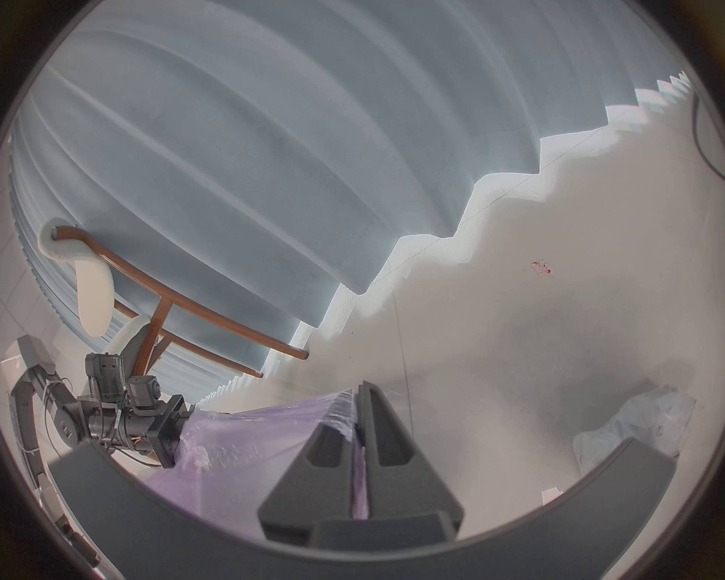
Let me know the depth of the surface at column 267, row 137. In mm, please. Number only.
250
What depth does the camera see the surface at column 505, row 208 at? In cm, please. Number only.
27.9
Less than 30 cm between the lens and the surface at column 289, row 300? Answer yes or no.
No
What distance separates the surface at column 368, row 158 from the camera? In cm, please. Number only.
26.5
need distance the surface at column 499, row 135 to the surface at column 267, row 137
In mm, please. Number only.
391
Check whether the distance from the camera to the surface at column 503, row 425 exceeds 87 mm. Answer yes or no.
Yes
